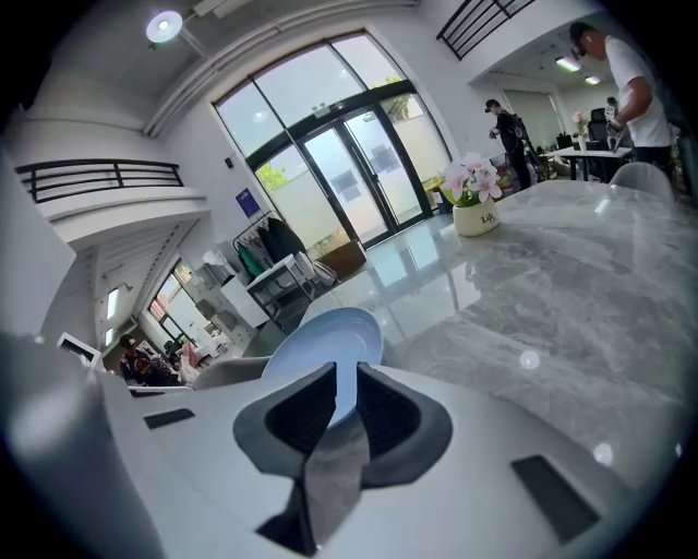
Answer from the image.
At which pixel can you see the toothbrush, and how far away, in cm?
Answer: Toothbrush not visible.
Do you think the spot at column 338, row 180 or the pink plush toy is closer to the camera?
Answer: Not in this picture.
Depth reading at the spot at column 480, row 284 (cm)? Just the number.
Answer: 23
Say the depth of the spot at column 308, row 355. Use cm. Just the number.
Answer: 32
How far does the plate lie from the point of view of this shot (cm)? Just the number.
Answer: 32
